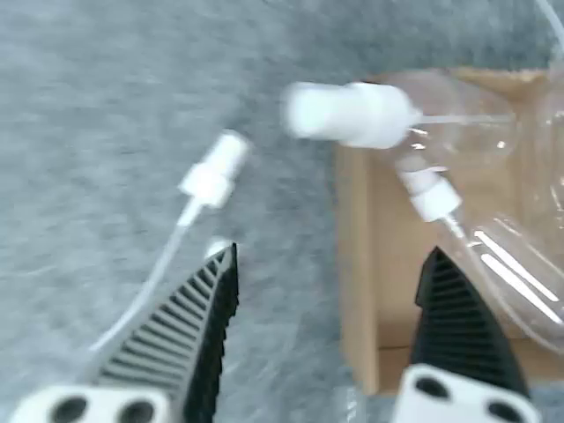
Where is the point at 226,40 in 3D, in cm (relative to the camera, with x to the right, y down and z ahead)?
(-3.0, -9.7, 22.0)

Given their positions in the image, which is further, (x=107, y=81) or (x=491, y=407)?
(x=107, y=81)

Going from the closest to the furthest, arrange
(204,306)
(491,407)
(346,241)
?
(491,407) < (204,306) < (346,241)

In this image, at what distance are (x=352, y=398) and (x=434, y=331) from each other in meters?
0.165

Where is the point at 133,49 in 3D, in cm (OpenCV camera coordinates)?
(-8.1, -9.0, 21.8)

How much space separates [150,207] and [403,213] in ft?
0.478

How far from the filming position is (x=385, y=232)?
232 mm

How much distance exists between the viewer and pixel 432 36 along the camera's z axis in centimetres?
22.9

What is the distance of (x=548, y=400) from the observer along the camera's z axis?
0.798 ft

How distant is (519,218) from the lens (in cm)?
23.2

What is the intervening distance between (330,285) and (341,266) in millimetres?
14

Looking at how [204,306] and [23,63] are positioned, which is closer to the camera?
[204,306]

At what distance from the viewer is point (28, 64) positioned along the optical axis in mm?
219

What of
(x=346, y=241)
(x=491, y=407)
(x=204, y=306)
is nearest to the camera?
(x=491, y=407)

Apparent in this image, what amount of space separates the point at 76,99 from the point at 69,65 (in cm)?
1.9

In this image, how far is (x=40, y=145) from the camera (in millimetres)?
220

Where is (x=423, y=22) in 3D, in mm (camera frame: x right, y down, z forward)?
(81, -110, 228)

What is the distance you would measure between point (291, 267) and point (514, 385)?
0.156 meters

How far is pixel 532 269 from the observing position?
234 mm

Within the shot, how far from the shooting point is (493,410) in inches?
2.78

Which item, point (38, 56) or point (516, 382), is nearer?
point (516, 382)

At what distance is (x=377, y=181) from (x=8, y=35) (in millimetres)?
223

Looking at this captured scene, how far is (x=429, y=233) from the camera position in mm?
235
